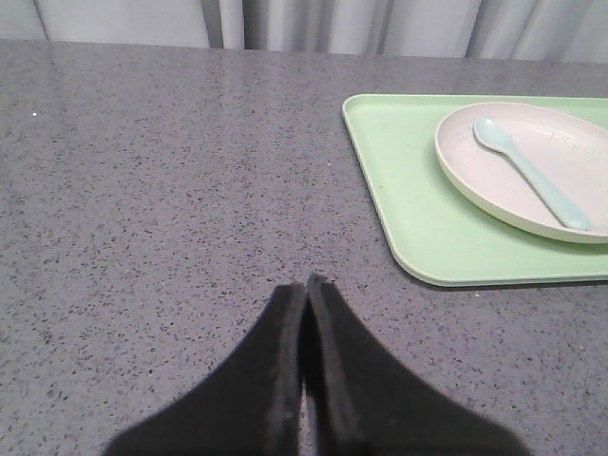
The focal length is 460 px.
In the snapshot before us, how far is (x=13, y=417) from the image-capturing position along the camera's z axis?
240 mm

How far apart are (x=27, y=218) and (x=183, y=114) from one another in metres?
0.185

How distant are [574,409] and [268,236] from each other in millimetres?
221

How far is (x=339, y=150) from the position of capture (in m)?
0.451

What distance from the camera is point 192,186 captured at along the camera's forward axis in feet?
1.281

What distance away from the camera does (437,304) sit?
317 mm

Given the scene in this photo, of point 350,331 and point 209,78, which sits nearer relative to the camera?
point 350,331

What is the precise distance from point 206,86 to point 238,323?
320 mm

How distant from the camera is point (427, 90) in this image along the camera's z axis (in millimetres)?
567

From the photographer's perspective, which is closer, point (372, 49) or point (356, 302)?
point (356, 302)

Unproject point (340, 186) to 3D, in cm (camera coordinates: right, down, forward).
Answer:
(3.1, -1.8, 40.7)

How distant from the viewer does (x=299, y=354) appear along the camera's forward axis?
3.66 inches

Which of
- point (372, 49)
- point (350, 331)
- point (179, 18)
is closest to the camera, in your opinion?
point (350, 331)

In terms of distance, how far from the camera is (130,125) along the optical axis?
1.485 ft

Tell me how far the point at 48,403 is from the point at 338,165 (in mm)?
286

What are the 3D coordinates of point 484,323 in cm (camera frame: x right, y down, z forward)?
(11.9, 7.7, 30.9)

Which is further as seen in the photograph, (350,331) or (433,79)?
(433,79)

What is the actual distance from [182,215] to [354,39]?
0.385 m

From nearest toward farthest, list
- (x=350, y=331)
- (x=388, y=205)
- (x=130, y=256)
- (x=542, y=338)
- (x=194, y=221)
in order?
1. (x=350, y=331)
2. (x=542, y=338)
3. (x=130, y=256)
4. (x=194, y=221)
5. (x=388, y=205)

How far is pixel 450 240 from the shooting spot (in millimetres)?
363

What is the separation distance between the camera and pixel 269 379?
74mm

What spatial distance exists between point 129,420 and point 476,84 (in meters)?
0.535

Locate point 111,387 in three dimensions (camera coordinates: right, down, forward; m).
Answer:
(-0.105, 0.098, 0.256)
